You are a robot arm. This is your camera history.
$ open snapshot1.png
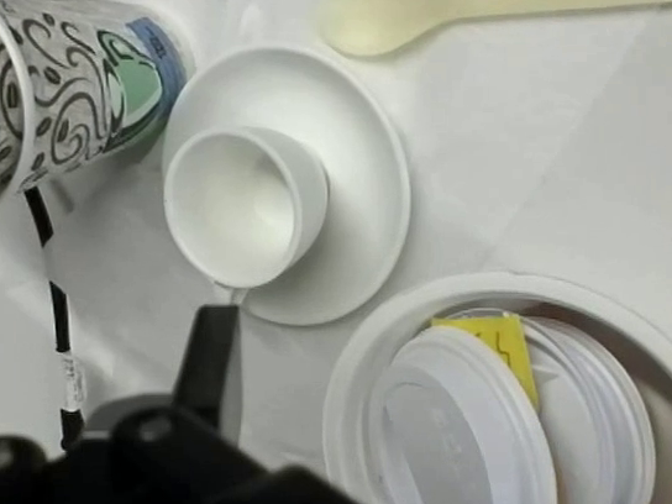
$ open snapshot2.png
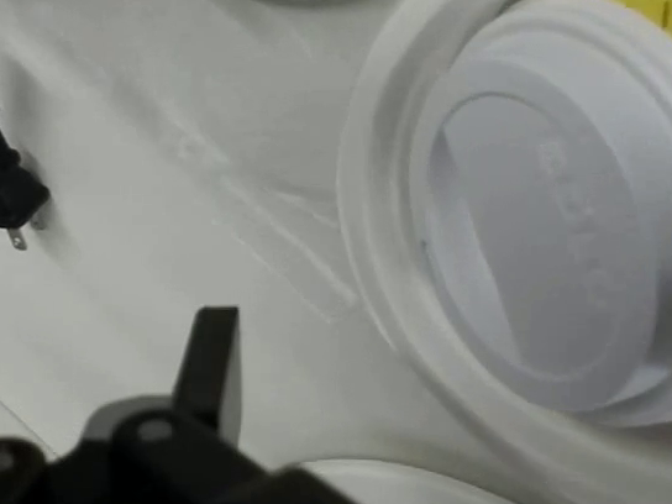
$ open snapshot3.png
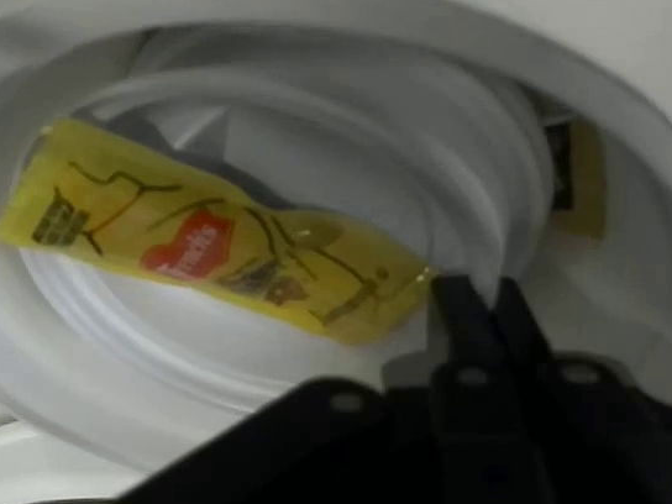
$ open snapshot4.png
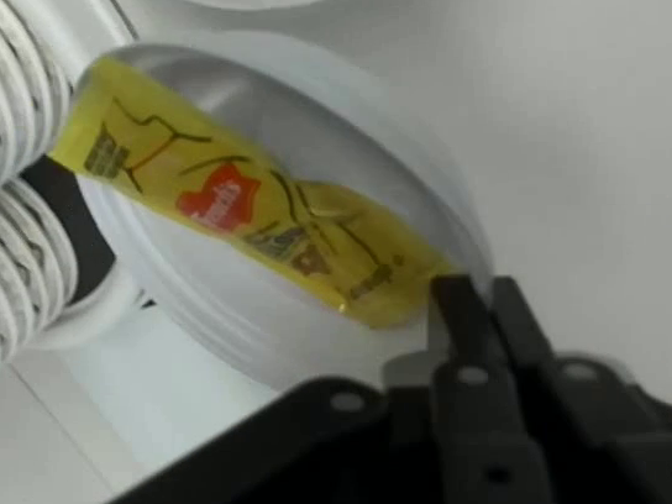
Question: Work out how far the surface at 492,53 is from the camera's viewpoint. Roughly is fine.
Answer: 260 millimetres.

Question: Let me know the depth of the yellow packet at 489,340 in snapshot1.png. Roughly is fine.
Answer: 299 millimetres.

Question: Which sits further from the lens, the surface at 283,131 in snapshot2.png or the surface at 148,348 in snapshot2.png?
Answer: The surface at 148,348 in snapshot2.png.

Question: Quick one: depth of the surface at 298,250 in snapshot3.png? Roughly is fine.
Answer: 173 millimetres.

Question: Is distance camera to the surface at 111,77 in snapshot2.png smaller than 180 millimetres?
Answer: No.

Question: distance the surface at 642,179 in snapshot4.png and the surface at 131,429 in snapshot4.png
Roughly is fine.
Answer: 318 millimetres.

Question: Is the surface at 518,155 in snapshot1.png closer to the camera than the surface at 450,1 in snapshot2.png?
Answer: No.

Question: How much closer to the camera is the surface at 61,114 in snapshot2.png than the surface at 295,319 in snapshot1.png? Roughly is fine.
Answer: 55 millimetres.

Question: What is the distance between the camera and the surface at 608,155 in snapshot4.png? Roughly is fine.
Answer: 263 millimetres.

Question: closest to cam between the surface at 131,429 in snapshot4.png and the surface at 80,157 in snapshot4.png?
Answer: The surface at 80,157 in snapshot4.png.

